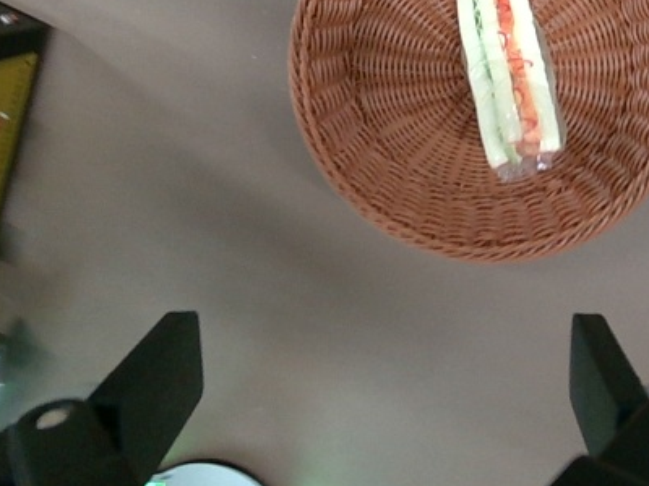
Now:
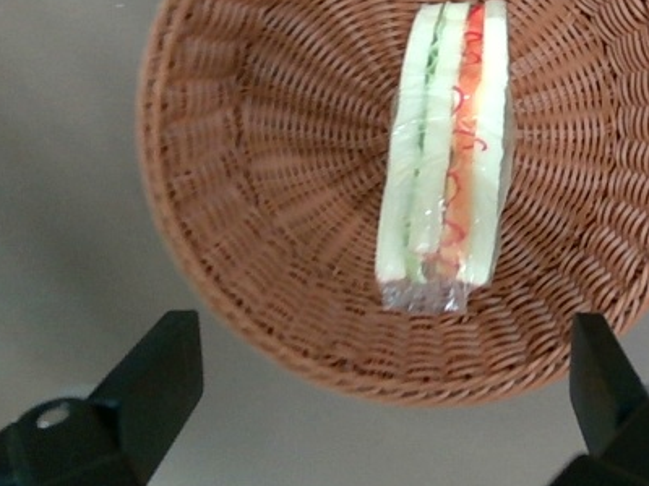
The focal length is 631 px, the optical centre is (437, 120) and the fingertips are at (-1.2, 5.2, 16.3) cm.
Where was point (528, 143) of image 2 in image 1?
[563, 51]
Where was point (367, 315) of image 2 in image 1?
[494, 208]
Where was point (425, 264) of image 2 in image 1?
[518, 148]
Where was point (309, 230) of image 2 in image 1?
[434, 164]
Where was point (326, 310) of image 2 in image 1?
[465, 213]
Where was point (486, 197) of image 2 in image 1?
[542, 94]
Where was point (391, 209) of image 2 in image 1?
[485, 123]
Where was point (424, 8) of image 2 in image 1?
out of view
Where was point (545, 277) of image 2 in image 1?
[610, 141]
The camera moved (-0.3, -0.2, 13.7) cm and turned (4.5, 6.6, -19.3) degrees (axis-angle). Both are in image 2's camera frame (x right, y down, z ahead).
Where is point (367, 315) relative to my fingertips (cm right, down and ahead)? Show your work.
In image 1: (494, 208)
Lens distortion: small
With the camera's turn undone = (494, 208) rotated by (-4.5, -6.6, 19.3) degrees = (382, 260)
Shift in y = 260 − 315 = -55 px
Pixels from centre = 260 − 120 = 140 px
Depth = (focal length × move down − pixels from centre × move ahead) / shift = (631 × (-0.2) − 140 × 13.7) / (-55) = (-126.2 − 1918) / (-55) = -2044.2 / (-55) = 37.2 cm
Right of the camera = (x − centre x) × depth / focal length = (367 − 437) × 37.2 / 631 = -4.1 cm
Down from the camera = (y − centre y) × depth / focal length = (315 − 120) × 37.2 / 631 = 11.5 cm
From the fingertips = (right, down, depth) − fingertips = (-4.1, 11.5, 37.2) − (-1.2, 5.2, 16.3) = (-2.9, 6.3, 20.9) cm
If I closed now, would that point be between the fingertips? no
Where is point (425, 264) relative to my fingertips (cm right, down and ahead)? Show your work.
In image 1: (518, 148)
Lens distortion: small
With the camera's turn undone = (518, 148) rotated by (-4.5, -6.6, 19.3) degrees = (424, 210)
Shift in y = 210 − 264 = -54 px
Pixels from centre = 210 − 120 = 90 px
Depth = (focal length × move down − pixels from centre × move ahead) / shift = (631 × (-0.2) − 90 × 13.7) / (-54) = (-126.2 − 1233) / (-54) = -1359.2 / (-54) = 25.2 cm
Right of the camera = (x − centre x) × depth / focal length = (425 − 437) × 25.2 / 631 = -0.5 cm
Down from the camera = (y − centre y) × depth / focal length = (264 − 120) × 25.2 / 631 = 5.8 cm
From the fingertips = (right, down, depth) − fingertips = (-0.5, 5.8, 25.2) − (-1.2, 5.2, 16.3) = (0.7, 0.6, 8.9) cm
If I closed now, would that point be between the fingertips? no
